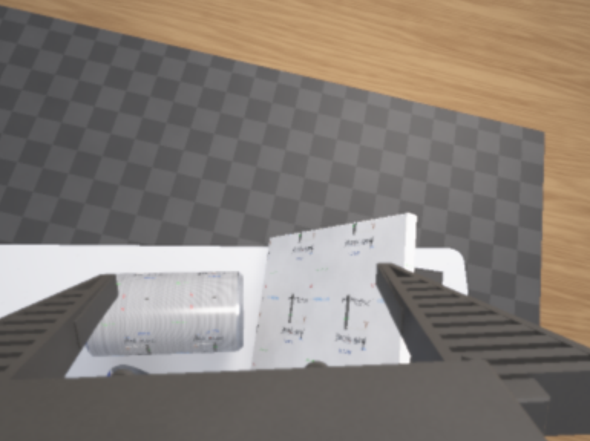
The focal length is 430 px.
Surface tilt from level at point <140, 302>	12 degrees
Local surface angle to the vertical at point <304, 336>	30 degrees
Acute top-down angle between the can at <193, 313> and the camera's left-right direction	2 degrees
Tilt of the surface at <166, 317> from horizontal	9 degrees
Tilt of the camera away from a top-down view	15 degrees
